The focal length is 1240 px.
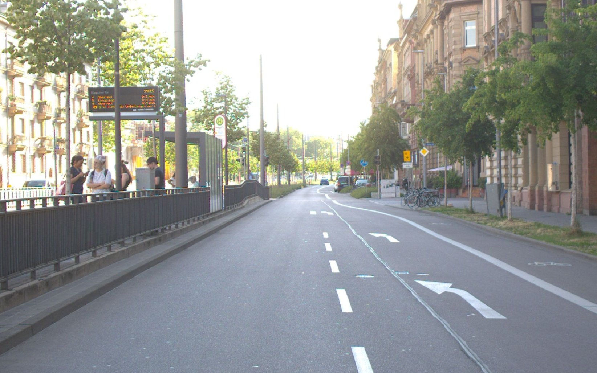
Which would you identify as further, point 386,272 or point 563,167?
point 563,167

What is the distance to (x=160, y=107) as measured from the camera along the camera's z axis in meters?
29.1

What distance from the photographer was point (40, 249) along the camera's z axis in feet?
47.7

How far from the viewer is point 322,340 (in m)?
12.0

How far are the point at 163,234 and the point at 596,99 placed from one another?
12.2 m

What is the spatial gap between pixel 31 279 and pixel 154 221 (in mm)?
9698

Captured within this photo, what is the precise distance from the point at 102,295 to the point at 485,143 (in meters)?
36.0

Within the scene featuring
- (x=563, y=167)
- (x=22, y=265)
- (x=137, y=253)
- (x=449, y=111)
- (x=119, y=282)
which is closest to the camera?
(x=22, y=265)

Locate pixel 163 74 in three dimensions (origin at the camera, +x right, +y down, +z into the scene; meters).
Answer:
(-3.57, -2.95, 32.87)

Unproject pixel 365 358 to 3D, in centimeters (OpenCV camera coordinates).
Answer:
(59, 150, 1090)

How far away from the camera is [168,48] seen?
105ft

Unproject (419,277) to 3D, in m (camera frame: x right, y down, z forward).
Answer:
(1.93, 1.43, 19.82)

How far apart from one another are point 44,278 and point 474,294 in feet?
19.4

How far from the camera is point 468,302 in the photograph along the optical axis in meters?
15.9

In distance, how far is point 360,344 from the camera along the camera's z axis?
1170 centimetres

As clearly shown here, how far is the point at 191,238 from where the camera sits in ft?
93.1

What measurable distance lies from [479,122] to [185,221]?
14724mm

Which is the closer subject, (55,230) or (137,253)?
(55,230)

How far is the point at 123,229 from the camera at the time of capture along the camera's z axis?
20.7 metres

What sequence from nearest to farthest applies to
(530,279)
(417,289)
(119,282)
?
(119,282) → (417,289) → (530,279)

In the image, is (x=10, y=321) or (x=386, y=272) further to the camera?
(x=386, y=272)

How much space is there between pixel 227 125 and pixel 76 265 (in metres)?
32.8

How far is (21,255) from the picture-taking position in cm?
1361
